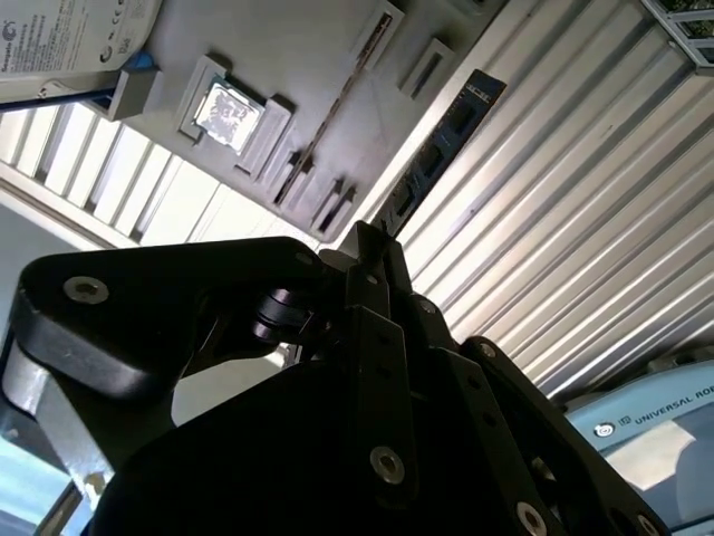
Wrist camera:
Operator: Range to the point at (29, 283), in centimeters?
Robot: 6.7 cm
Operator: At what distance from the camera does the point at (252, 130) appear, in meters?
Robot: 0.288 m
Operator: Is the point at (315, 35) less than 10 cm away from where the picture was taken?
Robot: No
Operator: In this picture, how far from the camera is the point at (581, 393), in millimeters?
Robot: 396 mm
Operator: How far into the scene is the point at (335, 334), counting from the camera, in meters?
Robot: 0.100 m
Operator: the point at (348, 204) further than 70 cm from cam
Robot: No
